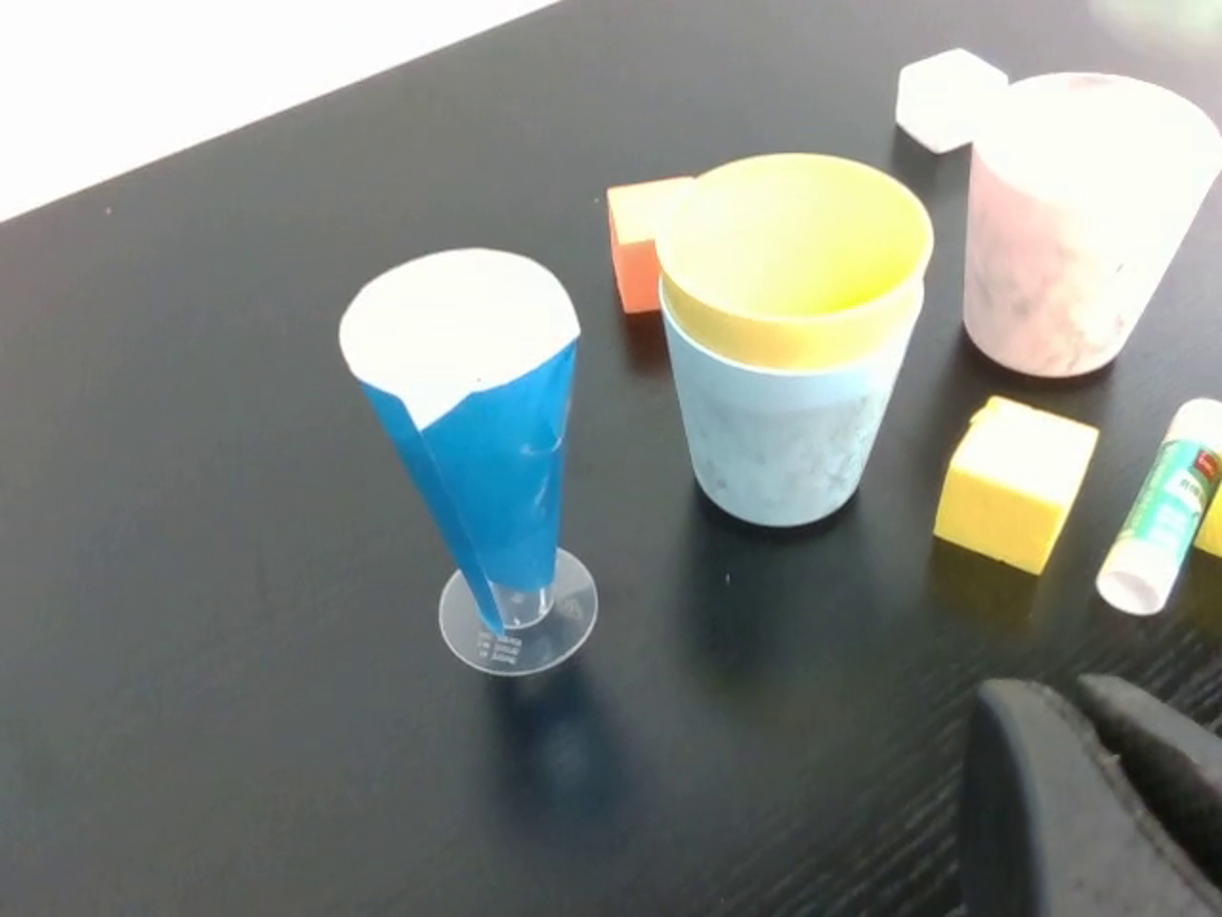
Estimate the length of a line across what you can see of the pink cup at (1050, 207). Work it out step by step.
Real size ≈ 7.5 cm
Opposite edges: (971, 164), (1165, 271)
Size in pixels = √((1165 - 971)² + (271 - 164)²) = 222 px
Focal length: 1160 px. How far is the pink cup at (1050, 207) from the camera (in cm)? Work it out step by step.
Distance = focal length × real size / size in pixels = 1160 × 7.5 / 222 = 39.2 cm
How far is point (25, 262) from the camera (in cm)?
53.2
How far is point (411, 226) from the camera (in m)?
0.531
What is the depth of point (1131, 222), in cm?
37.1
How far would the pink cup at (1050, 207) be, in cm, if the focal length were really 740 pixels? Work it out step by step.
Distance = focal length × real size / size in pixels = 740 × 7.5 / 222 = 25.0 cm
